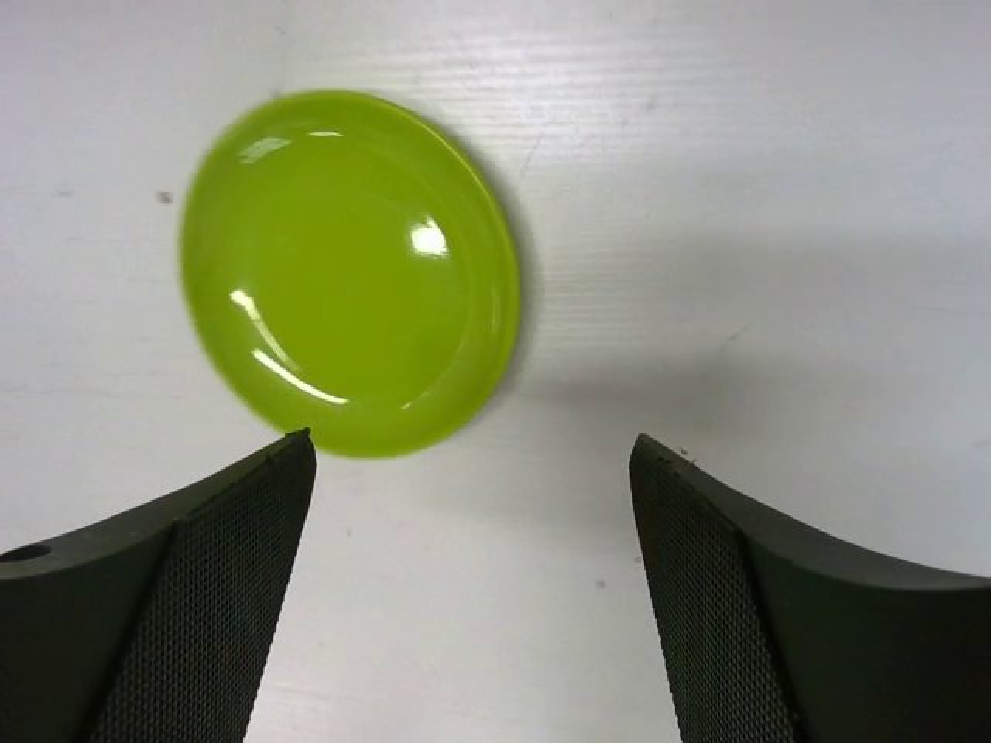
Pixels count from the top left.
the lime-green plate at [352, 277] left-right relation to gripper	Left
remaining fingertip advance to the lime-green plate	0.115 metres
